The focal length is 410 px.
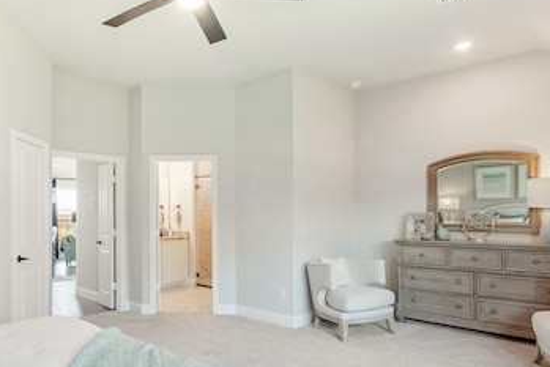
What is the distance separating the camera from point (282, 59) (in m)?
4.46

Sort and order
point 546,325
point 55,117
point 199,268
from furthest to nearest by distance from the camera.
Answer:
point 199,268 → point 55,117 → point 546,325

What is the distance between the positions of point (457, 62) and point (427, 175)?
1284mm

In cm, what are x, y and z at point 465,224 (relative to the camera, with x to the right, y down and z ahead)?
(208, 49, 500)

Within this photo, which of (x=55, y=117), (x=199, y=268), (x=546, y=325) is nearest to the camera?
(x=546, y=325)

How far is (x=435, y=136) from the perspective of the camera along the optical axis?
208 inches

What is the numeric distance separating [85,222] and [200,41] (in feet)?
10.9

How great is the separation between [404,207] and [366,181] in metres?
0.59

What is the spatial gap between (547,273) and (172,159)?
13.3 feet

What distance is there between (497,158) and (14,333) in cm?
488

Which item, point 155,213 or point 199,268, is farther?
point 199,268

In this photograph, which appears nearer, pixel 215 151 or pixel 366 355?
pixel 366 355

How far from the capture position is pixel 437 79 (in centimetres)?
532

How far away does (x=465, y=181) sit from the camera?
5058mm

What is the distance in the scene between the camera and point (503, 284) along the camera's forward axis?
435cm

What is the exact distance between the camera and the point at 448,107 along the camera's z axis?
206 inches

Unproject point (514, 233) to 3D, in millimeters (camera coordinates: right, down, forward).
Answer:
(2479, 567, 4803)

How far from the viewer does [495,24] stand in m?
3.96

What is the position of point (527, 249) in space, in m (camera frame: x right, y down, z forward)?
(2.31, 0.65, 4.25)

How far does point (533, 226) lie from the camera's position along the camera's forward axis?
4730mm

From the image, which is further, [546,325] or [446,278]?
[446,278]

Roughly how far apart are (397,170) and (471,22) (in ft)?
6.55

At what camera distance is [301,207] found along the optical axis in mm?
4727
